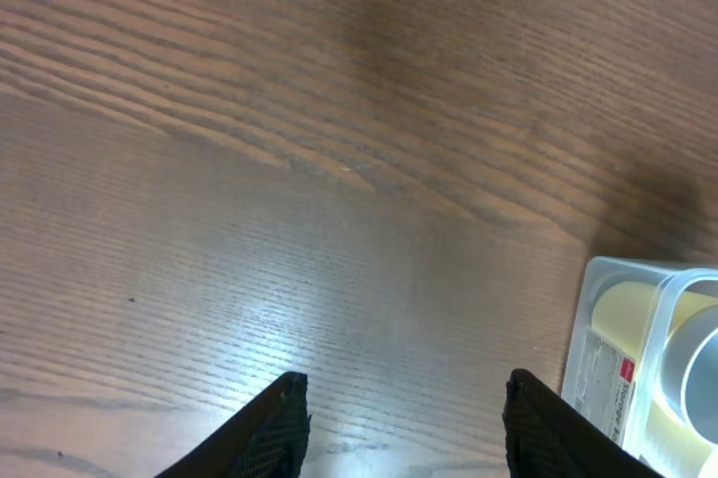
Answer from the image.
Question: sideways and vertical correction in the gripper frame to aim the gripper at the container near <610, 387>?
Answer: Right 13.0 centimetres and down 12.2 centimetres.

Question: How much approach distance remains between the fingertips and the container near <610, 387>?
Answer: 12.4 centimetres.

